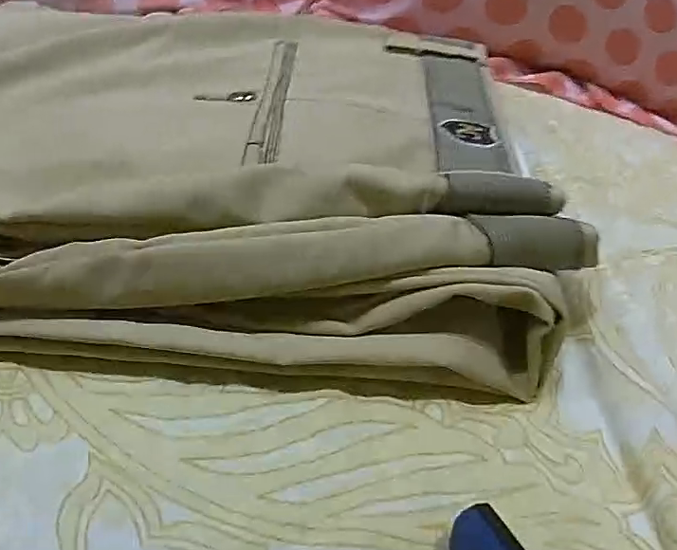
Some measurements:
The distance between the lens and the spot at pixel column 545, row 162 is 11 inches.
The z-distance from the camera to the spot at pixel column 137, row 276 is 5 inches.
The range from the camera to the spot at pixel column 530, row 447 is 5 inches.
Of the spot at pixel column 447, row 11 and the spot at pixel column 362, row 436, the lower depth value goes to the spot at pixel column 362, row 436.
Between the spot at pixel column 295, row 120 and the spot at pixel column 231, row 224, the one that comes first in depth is the spot at pixel column 231, row 224.
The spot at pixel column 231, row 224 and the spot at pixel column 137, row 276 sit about 1 inch from each other.
